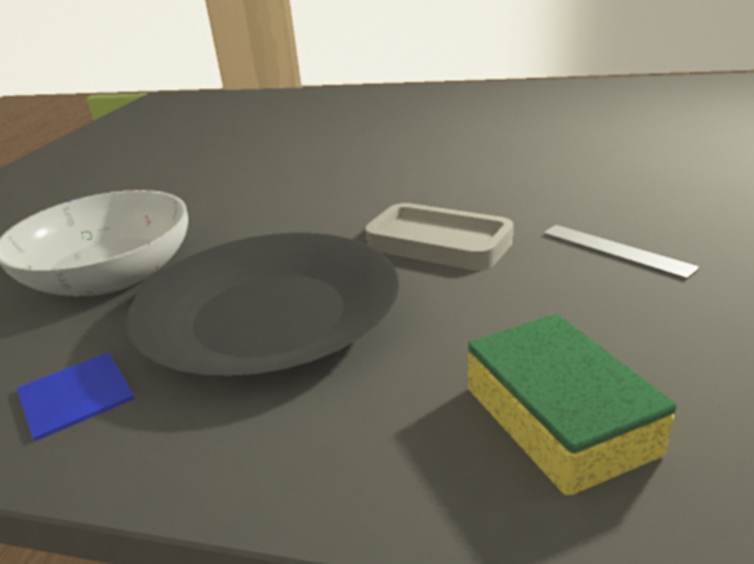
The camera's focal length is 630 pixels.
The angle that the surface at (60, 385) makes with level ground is 0 deg.
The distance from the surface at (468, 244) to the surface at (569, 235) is 3.3 in.
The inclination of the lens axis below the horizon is 30 deg.
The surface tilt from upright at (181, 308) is 67 deg.
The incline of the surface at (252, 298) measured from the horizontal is 0 deg.
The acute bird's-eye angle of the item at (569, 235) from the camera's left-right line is 47 deg.
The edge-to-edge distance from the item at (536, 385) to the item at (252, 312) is 2.6 in.
